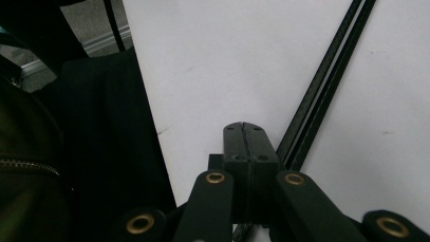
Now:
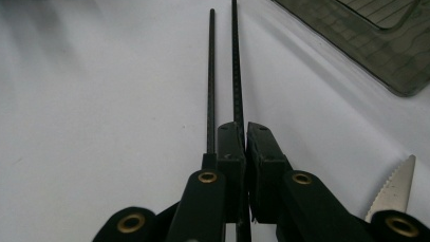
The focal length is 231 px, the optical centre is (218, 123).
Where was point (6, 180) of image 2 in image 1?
[181, 85]
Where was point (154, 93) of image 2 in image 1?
[331, 15]
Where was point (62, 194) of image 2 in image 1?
[238, 105]
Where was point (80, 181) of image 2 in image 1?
[256, 95]
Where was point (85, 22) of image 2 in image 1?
out of view
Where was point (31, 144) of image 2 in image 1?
[199, 56]
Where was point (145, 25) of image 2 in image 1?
out of view
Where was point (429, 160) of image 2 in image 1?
out of view
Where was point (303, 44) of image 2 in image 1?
out of view
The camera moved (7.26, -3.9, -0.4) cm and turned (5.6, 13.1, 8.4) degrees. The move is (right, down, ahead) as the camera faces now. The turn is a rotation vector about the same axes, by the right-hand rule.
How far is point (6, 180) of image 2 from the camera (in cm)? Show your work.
Same point in image 1: (181, 85)
Lens distortion: small
Without the rotation = (181, 85) rotated by (-5.6, -13.1, -8.4) degrees = (121, 116)
Shift in x = 121 - 6 = 115 px
Pixels from centre = 121 - 218 = -97 px
Depth = (focal length * move right - pixels from centre * move ahead) / shift = (231 * 7.26 - (-97) * (-0.4)) / 115 = (1677.06 - 38.8) / 115 = 1638.26 / 115 = 14.2 cm
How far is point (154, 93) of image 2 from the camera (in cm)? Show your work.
Same point in image 1: (331, 15)
Lens distortion: small
Without the rotation = (331, 15) rotated by (-5.6, -13.1, -8.4) degrees = (255, 38)
Shift in x = 255 - 154 = 101 px
Pixels from centre = 255 - 218 = 37 px
Depth = (focal length * move right - pixels from centre * move ahead) / shift = (231 * 7.26 - 37 * (-0.4)) / 101 = (1677.06 - (-14.8)) / 101 = 1691.86 / 101 = 16.8 cm
